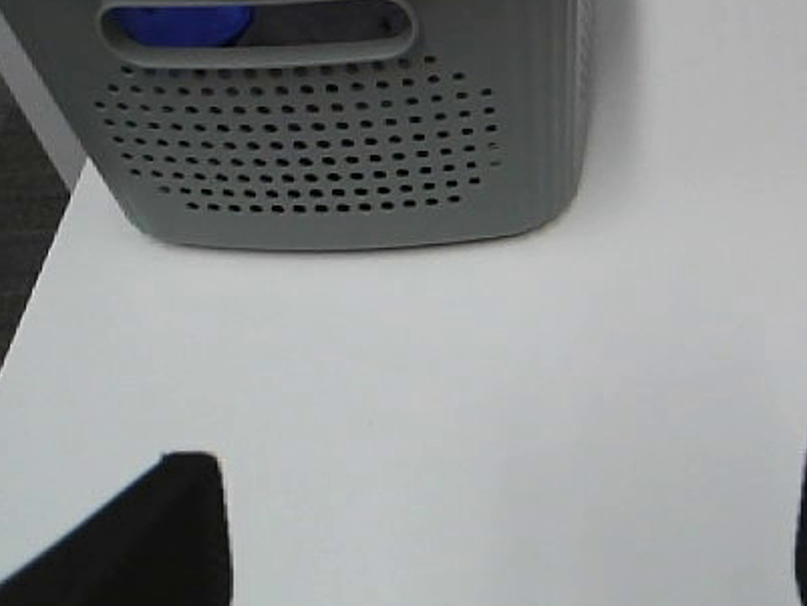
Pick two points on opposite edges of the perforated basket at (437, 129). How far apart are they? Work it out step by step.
Actual size: about 22.9 cm
Opposite edges: (15, 31), (588, 31)
Size in pixels = 588 - 15 = 573 px
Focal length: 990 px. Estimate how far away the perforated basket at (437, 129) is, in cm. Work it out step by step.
Distance = focal length * actual size / size in pixels = 990 * 22.9 / 573 = 39.6 cm
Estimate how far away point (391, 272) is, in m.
0.477
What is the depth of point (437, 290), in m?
0.468
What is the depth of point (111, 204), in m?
0.523
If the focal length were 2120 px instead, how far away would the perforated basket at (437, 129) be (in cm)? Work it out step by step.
Distance = focal length * actual size / size in pixels = 2120 * 22.9 / 573 = 84.7 cm
